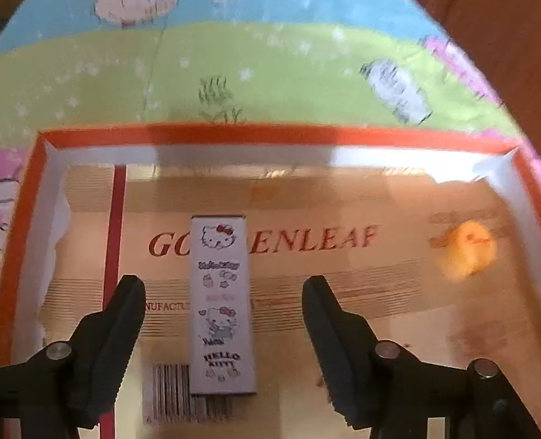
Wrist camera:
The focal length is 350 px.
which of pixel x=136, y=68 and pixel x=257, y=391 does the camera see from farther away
I think pixel x=136, y=68.
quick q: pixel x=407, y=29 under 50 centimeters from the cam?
Yep
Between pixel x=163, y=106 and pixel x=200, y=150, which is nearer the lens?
Pixel x=200, y=150, I think.
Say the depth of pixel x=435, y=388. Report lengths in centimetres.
Somewhere near 7.1 centimeters.
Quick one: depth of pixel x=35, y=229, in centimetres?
13.1 centimeters from the camera.
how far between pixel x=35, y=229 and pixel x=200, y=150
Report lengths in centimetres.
Just about 8.9 centimeters.
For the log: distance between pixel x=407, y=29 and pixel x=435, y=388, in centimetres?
It comes to 36.3 centimeters.
